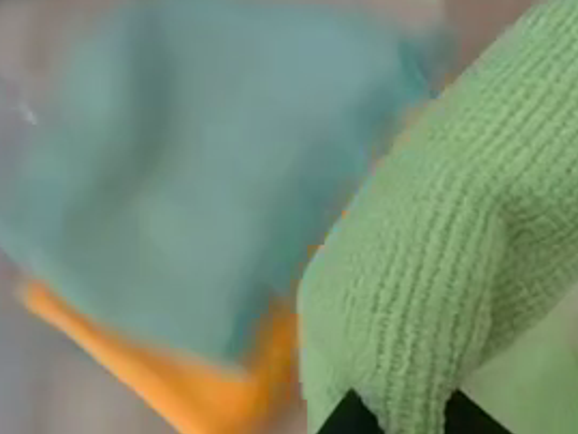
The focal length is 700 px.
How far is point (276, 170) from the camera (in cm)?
28.8
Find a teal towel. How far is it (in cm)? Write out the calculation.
Location: (235, 93)
Endpoints: (84, 312), (300, 2)
Size in pixels = √((300 - 84)² + (312 - 2)²) = 378 px
Physical size ≈ 18.7 cm
Distance from the camera = focal length · physical size / size in pixels = 700 · 18.7 / 378 = 34.6 cm
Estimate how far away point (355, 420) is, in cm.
8.5
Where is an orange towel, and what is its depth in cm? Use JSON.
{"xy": [215, 402], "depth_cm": 29.3}
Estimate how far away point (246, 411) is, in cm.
29.1
